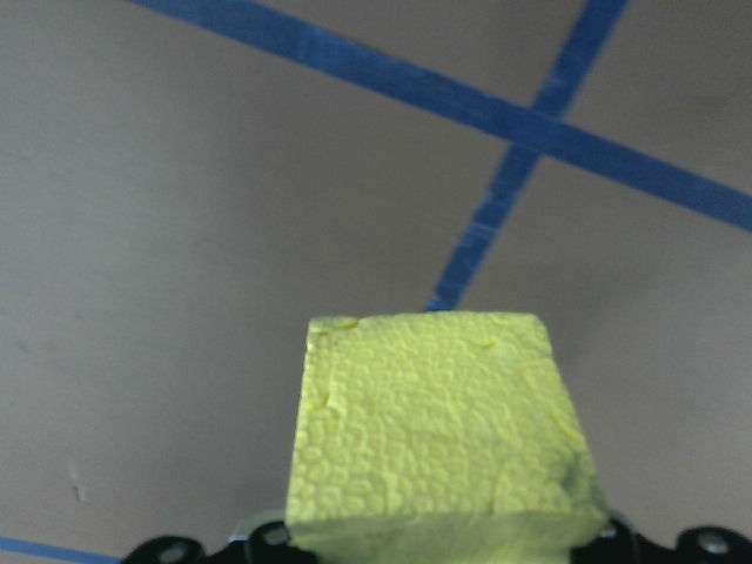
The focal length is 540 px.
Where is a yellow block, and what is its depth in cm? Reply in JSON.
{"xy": [442, 435], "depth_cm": 11.0}
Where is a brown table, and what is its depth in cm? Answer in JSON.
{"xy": [178, 235], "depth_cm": 16.2}
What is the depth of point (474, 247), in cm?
16.8
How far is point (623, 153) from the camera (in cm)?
15.4
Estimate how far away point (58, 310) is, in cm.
17.5
